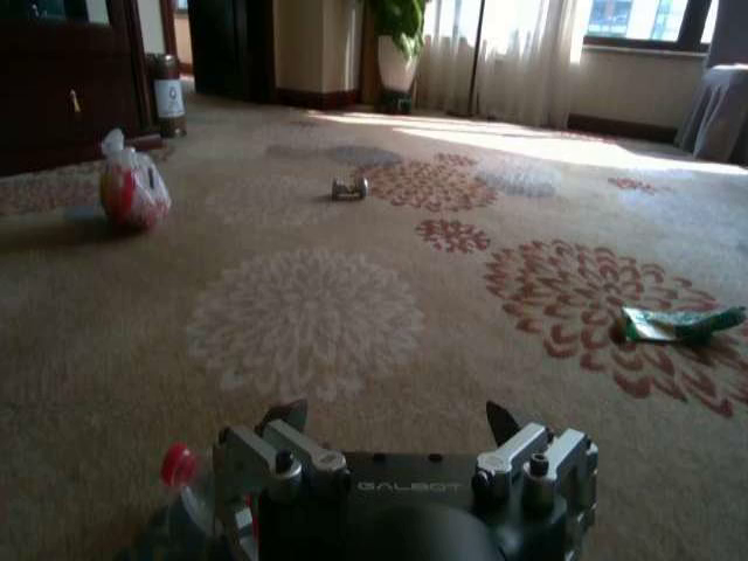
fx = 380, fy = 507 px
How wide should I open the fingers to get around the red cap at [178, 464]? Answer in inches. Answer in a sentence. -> The width of the red cap at [178, 464] is 1.4 inches.
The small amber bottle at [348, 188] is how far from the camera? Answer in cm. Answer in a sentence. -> The small amber bottle at [348, 188] lies at roughly 123.4 centimeters from the camera.
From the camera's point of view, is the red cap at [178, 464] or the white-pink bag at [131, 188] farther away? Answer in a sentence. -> Comparing the white-pink bag at [131, 188] with the red cap at [178, 464], the object at greater depth is the white-pink bag.
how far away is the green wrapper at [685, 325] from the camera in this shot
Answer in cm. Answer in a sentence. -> The green wrapper at [685, 325] lies at roughly 71.1 centimeters from the camera.
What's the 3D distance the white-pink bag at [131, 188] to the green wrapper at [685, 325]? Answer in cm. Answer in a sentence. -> The white-pink bag at [131, 188] and the green wrapper at [685, 325] sit about 117.5 centimeters from each other.
